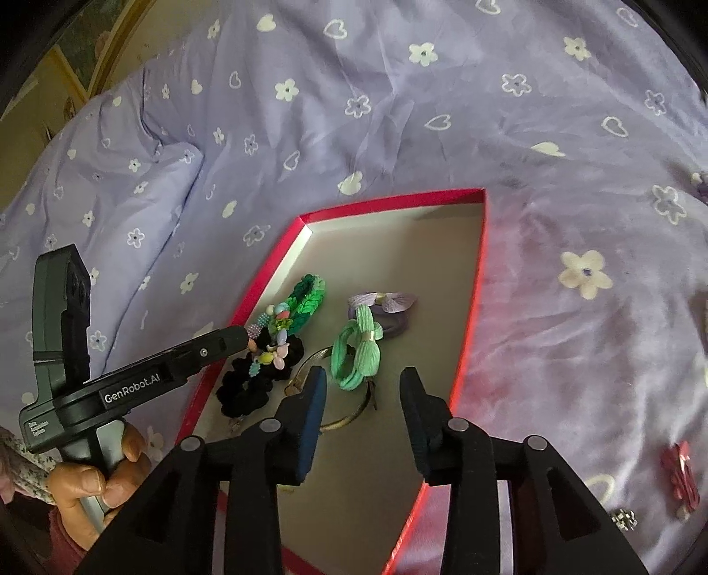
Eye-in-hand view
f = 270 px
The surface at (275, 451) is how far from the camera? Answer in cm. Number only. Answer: 7.2
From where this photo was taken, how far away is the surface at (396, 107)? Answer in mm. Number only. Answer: 322
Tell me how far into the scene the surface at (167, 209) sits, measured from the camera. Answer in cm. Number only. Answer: 50.1
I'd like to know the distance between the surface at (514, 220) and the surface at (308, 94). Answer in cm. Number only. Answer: 39.1
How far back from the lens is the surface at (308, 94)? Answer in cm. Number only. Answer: 35.3
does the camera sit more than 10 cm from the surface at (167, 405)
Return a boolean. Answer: true
